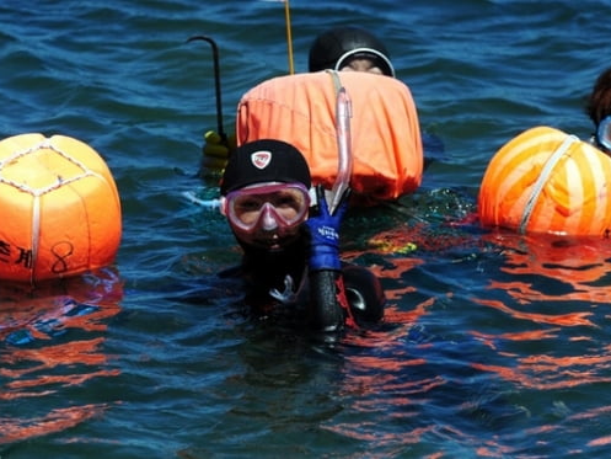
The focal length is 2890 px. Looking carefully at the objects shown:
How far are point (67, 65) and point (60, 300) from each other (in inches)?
442

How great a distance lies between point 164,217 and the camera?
759 inches

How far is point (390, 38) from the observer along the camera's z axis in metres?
27.5

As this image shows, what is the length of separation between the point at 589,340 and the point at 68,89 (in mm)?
11234

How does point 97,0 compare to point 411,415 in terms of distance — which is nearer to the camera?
point 411,415

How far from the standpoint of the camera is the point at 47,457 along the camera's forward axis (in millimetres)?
11811

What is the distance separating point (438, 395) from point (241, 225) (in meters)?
1.65

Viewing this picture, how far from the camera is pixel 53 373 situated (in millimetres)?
13527

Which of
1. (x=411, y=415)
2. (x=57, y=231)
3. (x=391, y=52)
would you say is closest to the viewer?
(x=411, y=415)

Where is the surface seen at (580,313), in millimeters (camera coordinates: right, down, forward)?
(1453, 441, 15240)

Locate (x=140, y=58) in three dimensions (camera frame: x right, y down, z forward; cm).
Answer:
(-153, -159, 2687)

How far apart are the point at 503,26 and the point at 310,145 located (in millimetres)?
12063

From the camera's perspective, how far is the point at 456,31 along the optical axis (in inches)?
1115

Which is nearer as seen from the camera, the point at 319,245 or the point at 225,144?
the point at 319,245

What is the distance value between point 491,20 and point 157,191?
9357 mm

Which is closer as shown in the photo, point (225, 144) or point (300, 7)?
point (225, 144)

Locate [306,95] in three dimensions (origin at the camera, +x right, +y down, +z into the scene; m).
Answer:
(0.01, -0.79, 17.06)

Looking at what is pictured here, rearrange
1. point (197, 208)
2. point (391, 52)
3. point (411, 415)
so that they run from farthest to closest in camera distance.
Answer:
point (391, 52), point (197, 208), point (411, 415)

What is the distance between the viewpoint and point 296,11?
2917cm

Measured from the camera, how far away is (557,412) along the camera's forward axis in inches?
496

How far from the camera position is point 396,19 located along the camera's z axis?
2866 cm

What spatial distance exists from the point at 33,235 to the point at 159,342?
1.02m

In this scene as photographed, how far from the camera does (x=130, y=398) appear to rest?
1306cm
